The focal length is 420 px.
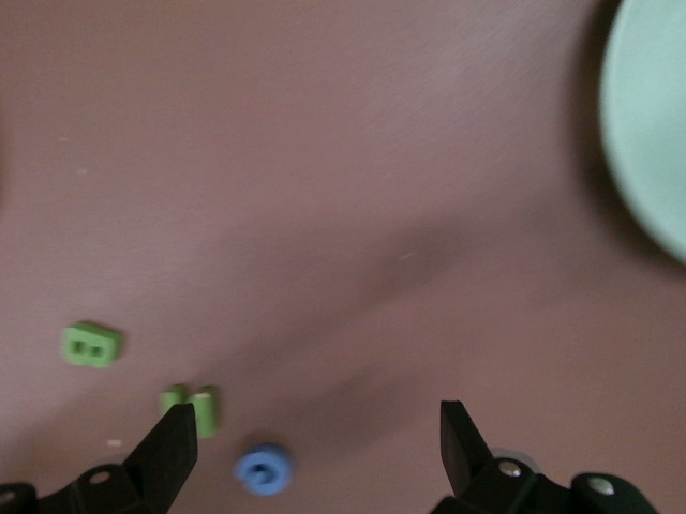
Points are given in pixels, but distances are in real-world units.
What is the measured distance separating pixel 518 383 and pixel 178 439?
19.1 centimetres

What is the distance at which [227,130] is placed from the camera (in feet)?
0.75

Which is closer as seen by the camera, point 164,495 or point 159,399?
point 164,495

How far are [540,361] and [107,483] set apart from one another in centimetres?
22.0

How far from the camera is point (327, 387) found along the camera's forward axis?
0.25 m

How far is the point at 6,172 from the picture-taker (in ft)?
0.80

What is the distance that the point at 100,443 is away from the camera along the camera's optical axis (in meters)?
0.28

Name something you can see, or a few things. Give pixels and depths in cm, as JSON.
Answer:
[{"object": "pale green plate", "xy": [656, 129], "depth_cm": 20.4}]

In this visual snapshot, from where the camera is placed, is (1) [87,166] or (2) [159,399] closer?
(1) [87,166]

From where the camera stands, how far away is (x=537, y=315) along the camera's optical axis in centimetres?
23.3

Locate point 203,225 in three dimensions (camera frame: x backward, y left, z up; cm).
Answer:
(-24.0, 8.2, 1.9)

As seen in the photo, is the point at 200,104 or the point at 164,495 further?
the point at 200,104

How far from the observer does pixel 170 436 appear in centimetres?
12.7

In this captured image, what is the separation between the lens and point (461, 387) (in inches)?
9.69

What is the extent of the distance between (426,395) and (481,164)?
0.453 ft

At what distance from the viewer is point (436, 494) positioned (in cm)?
26.3

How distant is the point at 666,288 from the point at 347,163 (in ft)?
0.61

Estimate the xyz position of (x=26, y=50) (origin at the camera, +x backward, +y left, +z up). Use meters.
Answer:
(-0.228, 0.177, 0.115)
